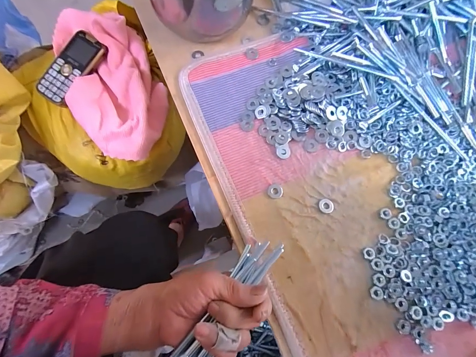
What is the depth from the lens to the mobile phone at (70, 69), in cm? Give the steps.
Edge pixels: (95, 38), (47, 98)
True span parallel to the image plane ≈ 12.5 cm
Span in pixels = sqrt((95 - 47)^2 + (98 - 38)^2) = 77 px
Focal length ≈ 260 px
Depth = focal length * true span / span in pixels = 260 * 12.5 / 77 = 42.2 cm
